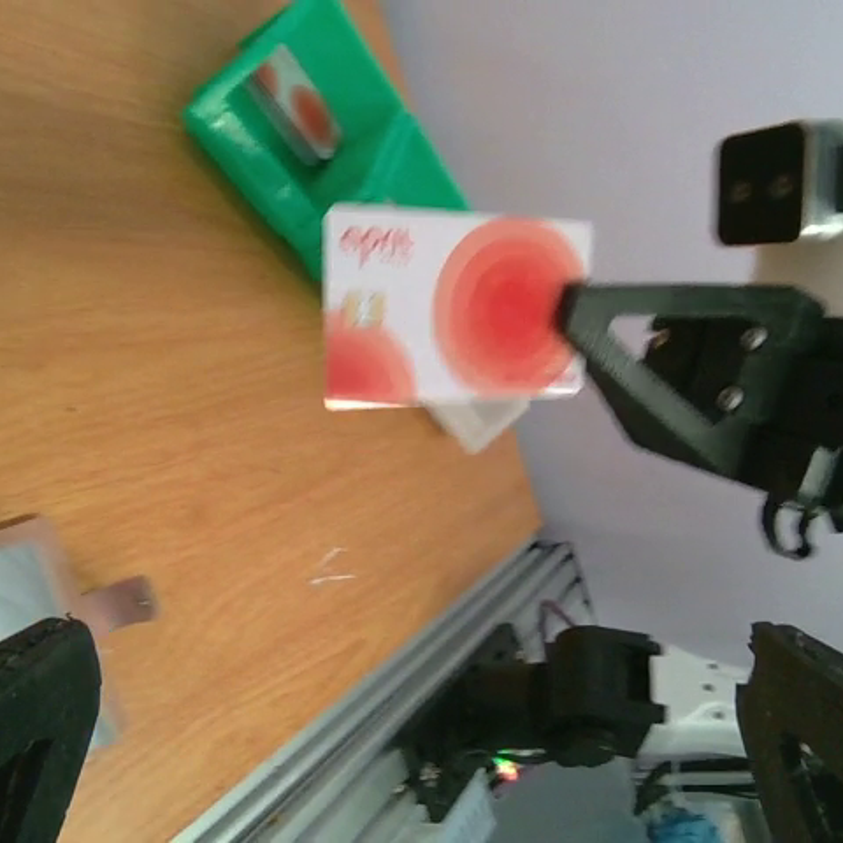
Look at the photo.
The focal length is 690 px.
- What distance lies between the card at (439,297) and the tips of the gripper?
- 122 millimetres
